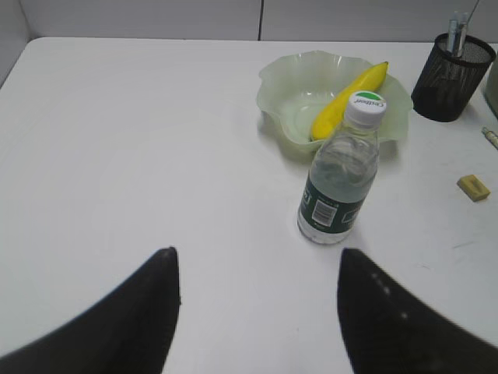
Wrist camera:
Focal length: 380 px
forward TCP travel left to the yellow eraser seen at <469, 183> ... 34 cm
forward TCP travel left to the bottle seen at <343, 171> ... 22 cm
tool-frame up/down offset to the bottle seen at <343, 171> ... down 4 cm
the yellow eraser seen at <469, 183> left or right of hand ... right
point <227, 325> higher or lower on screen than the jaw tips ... lower
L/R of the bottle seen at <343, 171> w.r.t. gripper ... right
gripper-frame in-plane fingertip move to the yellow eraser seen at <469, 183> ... right 27 cm, down 11 cm
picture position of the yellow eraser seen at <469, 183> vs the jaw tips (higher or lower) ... higher
